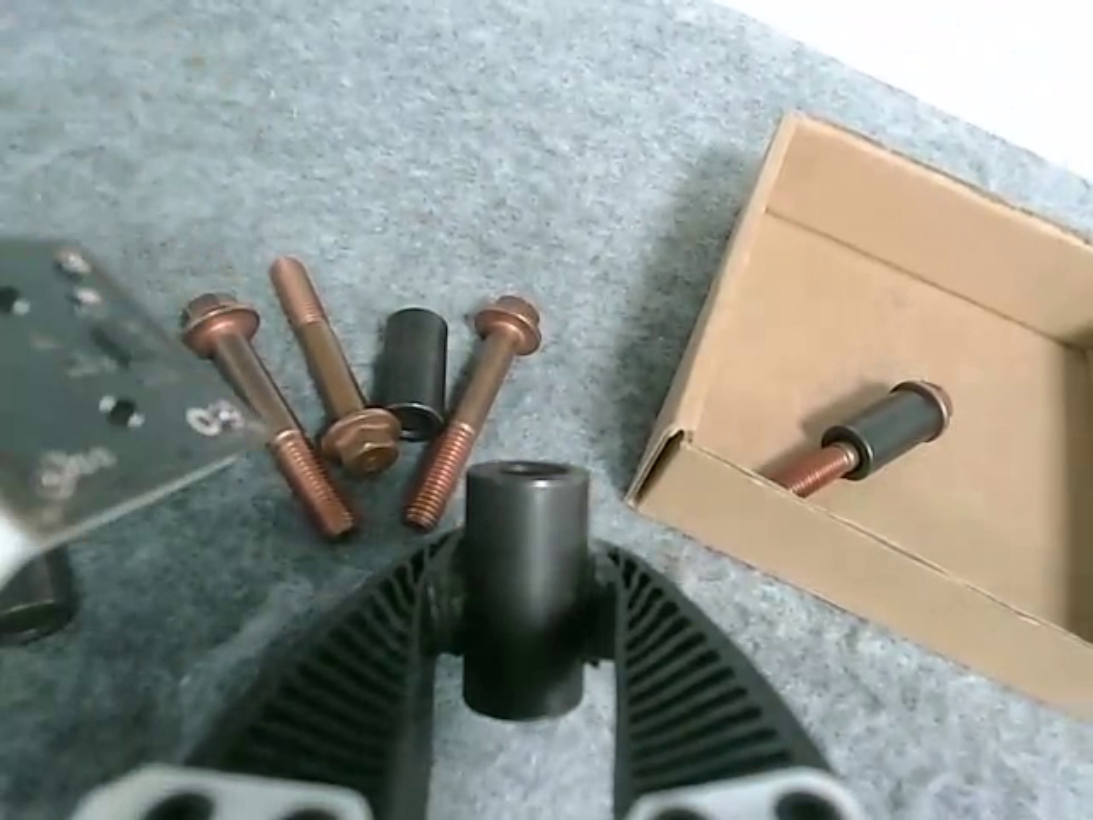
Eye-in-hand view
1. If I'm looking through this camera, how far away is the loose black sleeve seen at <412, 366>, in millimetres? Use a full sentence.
The camera sees the loose black sleeve seen at <412, 366> at a depth of 202 mm.
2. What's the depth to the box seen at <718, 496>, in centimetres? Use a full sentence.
The box seen at <718, 496> sits 18.8 cm from the camera.
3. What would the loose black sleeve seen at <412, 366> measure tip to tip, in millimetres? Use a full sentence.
At its longest, the loose black sleeve seen at <412, 366> measures roughly 37 mm.
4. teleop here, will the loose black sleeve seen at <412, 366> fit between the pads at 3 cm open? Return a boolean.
True
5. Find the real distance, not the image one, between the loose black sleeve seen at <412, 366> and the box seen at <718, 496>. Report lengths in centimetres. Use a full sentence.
Going straight from the loose black sleeve seen at <412, 366> to the box seen at <718, 496> covers 8.5 cm.
